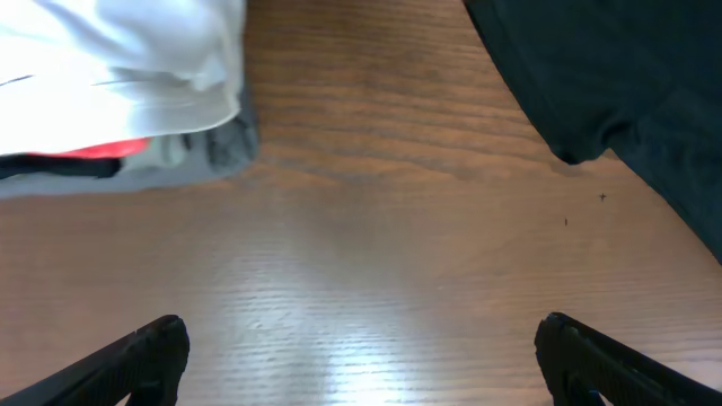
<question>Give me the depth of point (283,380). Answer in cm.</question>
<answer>In camera coordinates, point (283,380) has a depth of 27.1 centimeters.</answer>
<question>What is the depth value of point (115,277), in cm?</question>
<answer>The distance from the camera to point (115,277) is 24.7 centimeters.</answer>
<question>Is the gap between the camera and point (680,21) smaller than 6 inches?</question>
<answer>No</answer>
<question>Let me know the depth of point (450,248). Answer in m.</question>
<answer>Point (450,248) sits 0.284 meters from the camera.</answer>
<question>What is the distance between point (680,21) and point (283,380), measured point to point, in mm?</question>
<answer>The distance from point (680,21) to point (283,380) is 427 millimeters.</answer>
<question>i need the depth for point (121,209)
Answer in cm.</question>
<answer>Along the camera's viewing axis, point (121,209) is 24.4 centimeters out.</answer>
